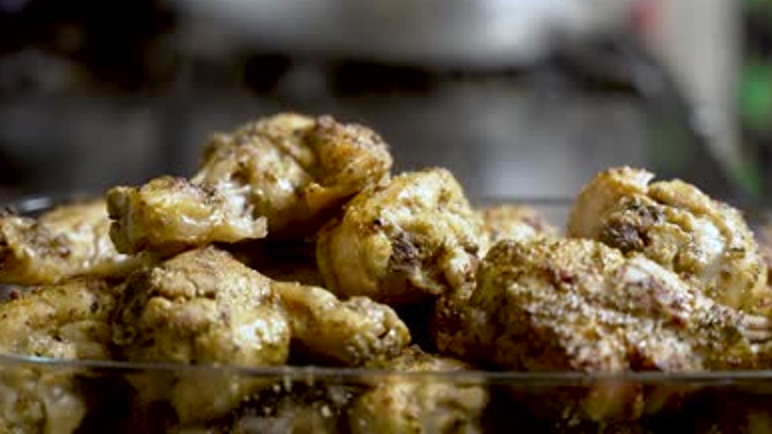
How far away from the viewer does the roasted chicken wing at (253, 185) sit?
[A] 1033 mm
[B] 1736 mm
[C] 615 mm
[C] 615 mm
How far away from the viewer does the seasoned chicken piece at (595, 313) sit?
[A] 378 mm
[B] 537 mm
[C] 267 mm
[B] 537 mm
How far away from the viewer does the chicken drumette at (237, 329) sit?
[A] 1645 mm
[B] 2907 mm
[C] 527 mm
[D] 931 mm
[C] 527 mm
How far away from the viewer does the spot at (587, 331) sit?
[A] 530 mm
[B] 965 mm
[A] 530 mm
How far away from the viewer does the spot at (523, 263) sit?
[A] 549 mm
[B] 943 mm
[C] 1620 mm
[A] 549 mm
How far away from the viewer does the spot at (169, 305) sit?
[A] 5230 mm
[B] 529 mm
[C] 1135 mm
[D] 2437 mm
[B] 529 mm
